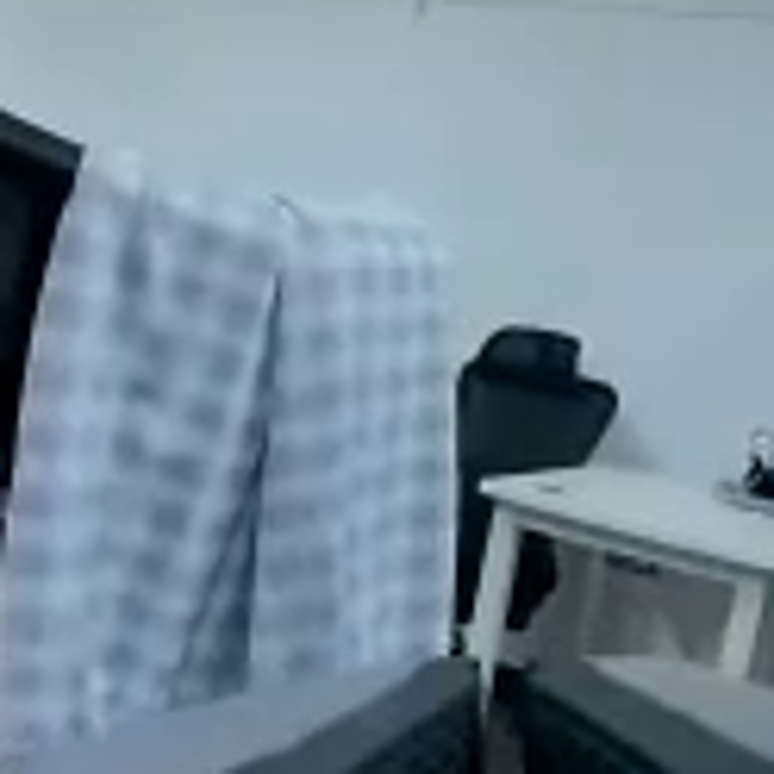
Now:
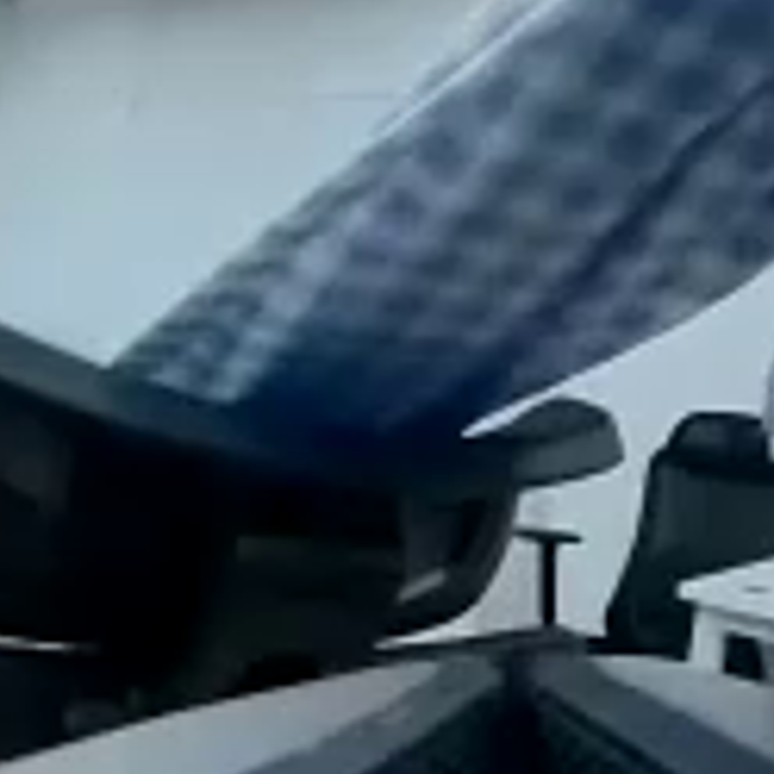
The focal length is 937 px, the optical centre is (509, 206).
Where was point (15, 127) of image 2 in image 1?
out of view
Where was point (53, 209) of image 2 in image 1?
out of view
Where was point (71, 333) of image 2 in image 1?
out of view
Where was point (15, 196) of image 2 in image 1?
out of view
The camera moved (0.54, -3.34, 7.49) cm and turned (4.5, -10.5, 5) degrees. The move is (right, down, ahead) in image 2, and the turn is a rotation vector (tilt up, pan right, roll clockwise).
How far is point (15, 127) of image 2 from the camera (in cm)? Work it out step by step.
Match in image 1: out of view, so can't triangulate
Estimated depth ≈ 491.4 cm
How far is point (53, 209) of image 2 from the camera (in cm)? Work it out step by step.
Match in image 1: out of view, so can't triangulate
Estimated depth ≈ 451.6 cm
